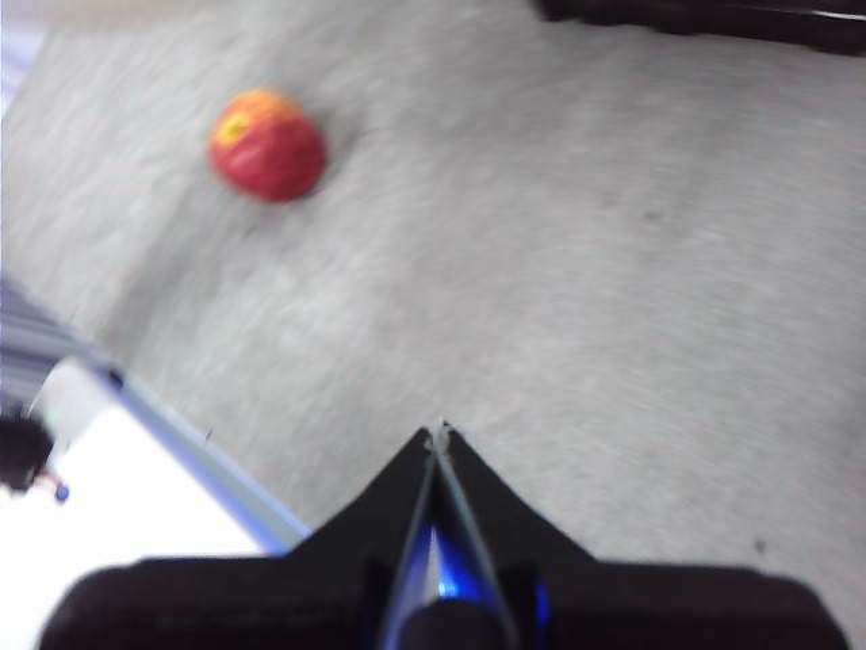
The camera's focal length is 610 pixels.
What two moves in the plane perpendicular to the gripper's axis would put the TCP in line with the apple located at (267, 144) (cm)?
11.5 centimeters to the left, then 3.7 centimeters up
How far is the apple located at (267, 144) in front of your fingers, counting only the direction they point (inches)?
11.9 inches
